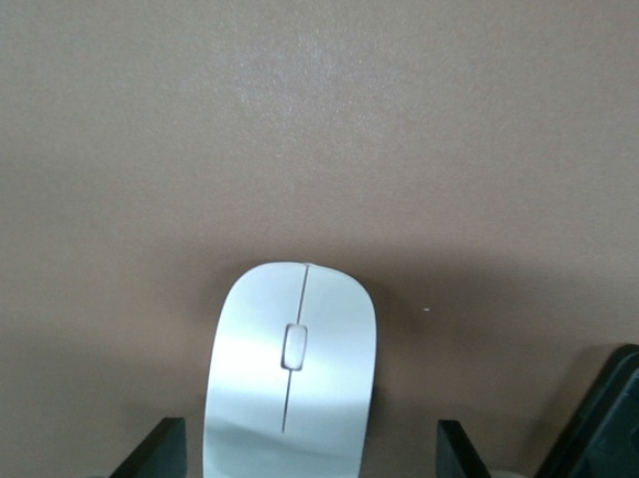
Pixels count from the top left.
Q1. Need to align with the mouse at <289, 391>: what's my horizontal and vertical correction?
A1. 0.3 inches to the left / 0.8 inches up

Q2. distance from camera to the mouse at <289, 391>?
A2. 5.8 inches

